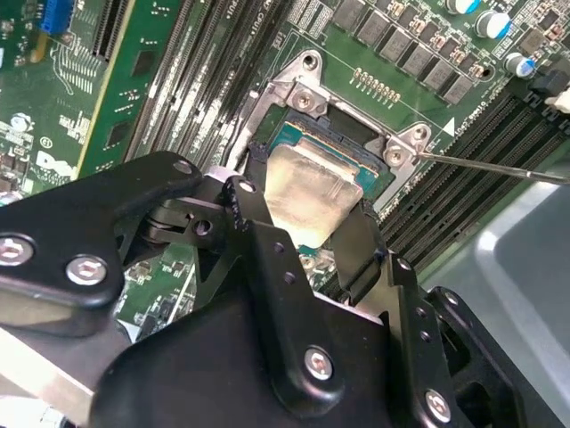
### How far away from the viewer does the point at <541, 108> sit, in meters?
The camera is 0.135 m from the point at <541, 108>.

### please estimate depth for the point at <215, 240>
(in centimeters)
Close to 10.7 cm.

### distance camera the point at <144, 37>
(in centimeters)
11.1 cm or so.

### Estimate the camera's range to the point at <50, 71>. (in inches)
I'd estimate 5.4 in.

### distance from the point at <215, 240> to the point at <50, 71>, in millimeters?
Looks like 101 mm.

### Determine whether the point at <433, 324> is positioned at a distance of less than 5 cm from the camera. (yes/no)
No

